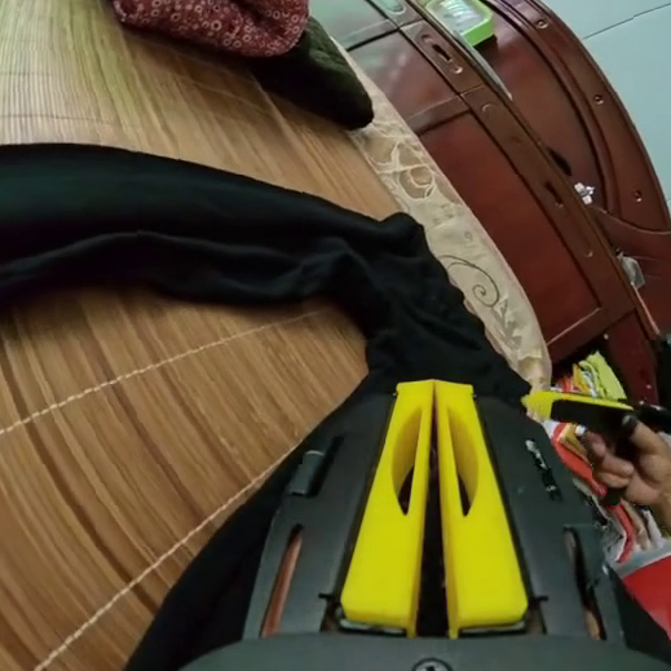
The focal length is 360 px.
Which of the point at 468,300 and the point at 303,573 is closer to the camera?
the point at 303,573

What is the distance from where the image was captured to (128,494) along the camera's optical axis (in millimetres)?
125

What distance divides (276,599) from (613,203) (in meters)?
1.169

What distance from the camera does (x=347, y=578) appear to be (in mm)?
61

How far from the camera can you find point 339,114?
66.5cm

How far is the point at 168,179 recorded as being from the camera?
0.733 ft

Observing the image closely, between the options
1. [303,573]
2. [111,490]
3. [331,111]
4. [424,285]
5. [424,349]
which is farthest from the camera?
[331,111]

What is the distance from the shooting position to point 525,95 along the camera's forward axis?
85.5cm

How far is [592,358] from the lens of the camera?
2.372ft

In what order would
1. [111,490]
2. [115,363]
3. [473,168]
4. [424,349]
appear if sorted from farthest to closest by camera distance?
[473,168] > [424,349] > [115,363] > [111,490]

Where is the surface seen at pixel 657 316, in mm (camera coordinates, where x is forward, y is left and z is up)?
(774, -904, 93)

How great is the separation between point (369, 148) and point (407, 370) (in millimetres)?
607

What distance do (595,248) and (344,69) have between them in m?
0.702

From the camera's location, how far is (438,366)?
1.244 feet

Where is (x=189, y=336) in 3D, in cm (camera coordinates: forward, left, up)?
(19.0, 7.8, 0.1)

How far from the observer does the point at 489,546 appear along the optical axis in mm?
61

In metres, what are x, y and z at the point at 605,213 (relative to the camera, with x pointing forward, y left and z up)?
(0.798, -0.713, 0.370)

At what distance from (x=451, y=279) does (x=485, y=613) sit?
2.156 ft

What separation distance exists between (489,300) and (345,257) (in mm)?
503

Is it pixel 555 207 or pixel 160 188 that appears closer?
pixel 160 188

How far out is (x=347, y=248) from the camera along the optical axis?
30.8cm

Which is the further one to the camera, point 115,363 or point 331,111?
point 331,111

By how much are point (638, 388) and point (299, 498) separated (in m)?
1.020
